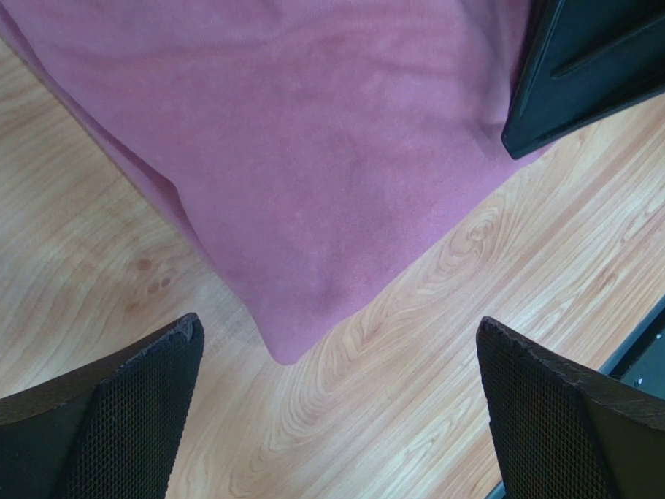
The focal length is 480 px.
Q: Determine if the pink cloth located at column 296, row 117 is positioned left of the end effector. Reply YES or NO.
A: YES
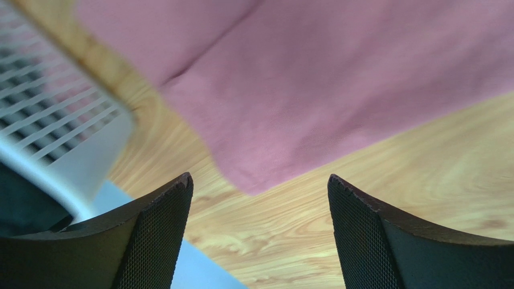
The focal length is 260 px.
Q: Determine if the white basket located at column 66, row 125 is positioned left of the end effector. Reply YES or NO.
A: YES
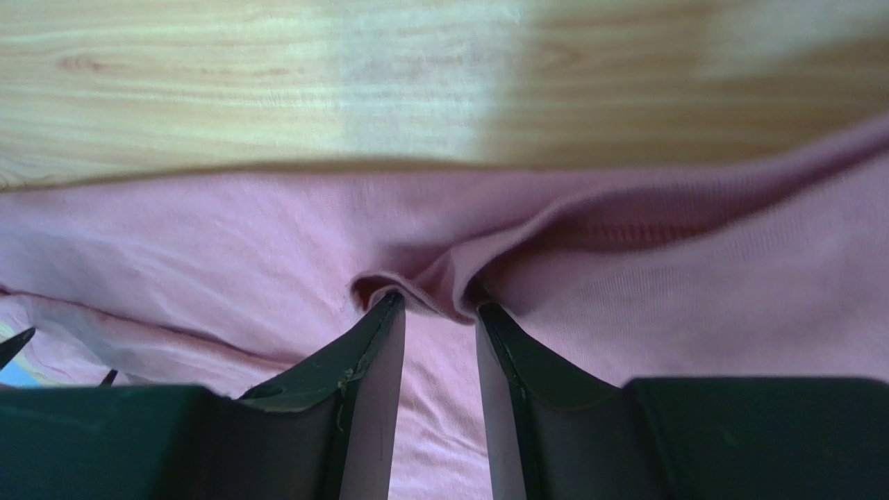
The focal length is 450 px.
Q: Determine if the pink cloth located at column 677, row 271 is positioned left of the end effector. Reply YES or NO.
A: NO
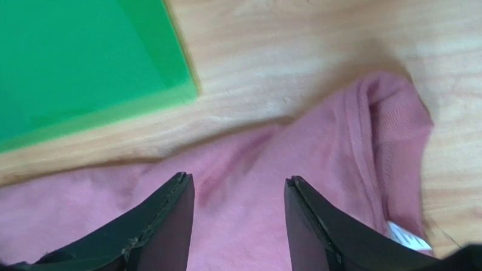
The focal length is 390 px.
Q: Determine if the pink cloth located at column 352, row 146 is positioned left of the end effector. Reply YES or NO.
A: NO
